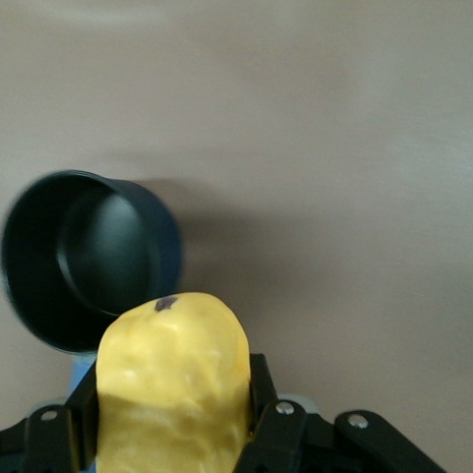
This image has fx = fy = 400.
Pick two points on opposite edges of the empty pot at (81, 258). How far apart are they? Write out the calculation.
Real span ≈ 18.0 cm
Edge pixels: (13, 306), (157, 197)
Apparent span = √((157 − 13)² + (306 − 197)²) = 181 px
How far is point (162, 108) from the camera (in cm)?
40.7
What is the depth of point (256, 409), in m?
0.120
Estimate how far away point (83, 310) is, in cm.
44.0
